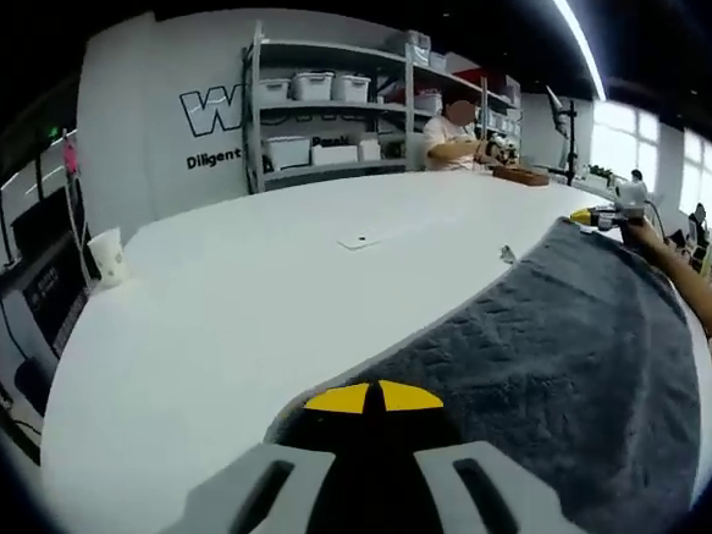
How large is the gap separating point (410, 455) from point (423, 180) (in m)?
1.005

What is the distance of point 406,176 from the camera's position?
1.033 m

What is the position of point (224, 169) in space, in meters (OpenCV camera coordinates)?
(-1.288, -0.942, 2.143)

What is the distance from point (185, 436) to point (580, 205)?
125.1 cm

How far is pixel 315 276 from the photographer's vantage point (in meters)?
0.298

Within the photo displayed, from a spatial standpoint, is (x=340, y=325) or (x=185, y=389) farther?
(x=340, y=325)

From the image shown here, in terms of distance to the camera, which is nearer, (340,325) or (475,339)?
(475,339)

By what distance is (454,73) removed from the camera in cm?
321.6

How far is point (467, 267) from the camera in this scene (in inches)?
12.00

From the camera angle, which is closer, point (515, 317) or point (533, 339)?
point (533, 339)

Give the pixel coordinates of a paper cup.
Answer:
(106, 254)

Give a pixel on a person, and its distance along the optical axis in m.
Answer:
(450,136), 1.415 m

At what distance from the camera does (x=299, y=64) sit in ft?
6.566

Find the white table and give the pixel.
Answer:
[243,307]

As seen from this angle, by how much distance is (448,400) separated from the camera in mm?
140

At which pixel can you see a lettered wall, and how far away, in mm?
[207, 110], 1797 mm

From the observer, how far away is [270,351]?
191 mm

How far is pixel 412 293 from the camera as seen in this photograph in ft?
0.846

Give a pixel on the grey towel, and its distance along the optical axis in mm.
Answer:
(561, 368), 143 mm

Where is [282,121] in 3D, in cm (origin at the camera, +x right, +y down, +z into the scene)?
(-76.4, -147.6, 225.9)

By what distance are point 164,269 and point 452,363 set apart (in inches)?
16.49

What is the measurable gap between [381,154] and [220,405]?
3.067m
